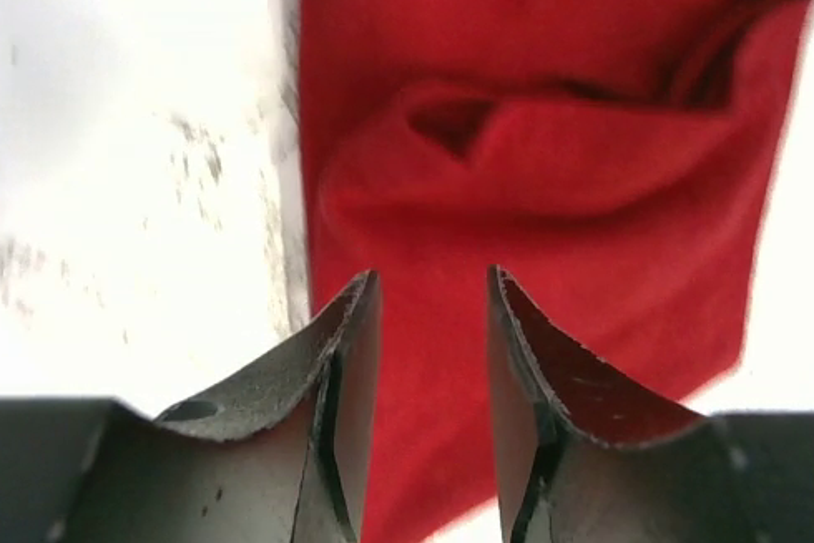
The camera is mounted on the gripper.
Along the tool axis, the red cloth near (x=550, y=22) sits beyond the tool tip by 108 millimeters.
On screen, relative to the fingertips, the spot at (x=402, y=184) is higher.
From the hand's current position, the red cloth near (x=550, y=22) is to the right.
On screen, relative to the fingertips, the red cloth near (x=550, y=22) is higher.
